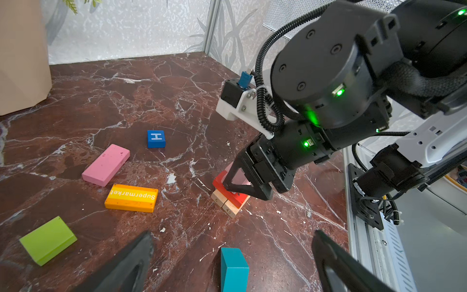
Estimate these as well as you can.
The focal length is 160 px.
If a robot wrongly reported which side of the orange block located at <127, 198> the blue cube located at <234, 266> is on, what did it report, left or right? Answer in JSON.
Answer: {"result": "left"}
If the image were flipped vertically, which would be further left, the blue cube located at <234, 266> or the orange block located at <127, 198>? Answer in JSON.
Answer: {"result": "the orange block"}
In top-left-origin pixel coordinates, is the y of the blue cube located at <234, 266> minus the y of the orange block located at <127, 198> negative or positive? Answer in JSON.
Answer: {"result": "positive"}
